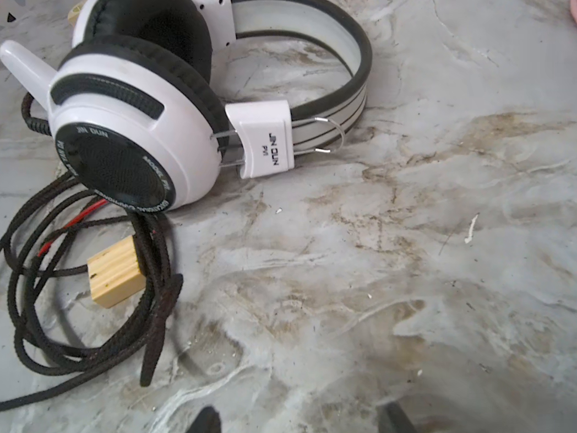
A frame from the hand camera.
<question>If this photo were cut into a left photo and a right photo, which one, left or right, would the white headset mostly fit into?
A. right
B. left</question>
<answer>B. left</answer>
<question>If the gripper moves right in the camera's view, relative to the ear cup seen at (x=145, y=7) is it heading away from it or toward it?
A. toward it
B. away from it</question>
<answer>B. away from it</answer>
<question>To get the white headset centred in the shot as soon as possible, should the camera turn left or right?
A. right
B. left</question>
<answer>B. left</answer>
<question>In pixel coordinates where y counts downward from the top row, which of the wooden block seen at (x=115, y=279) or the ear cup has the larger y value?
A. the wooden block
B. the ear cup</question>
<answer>A. the wooden block</answer>
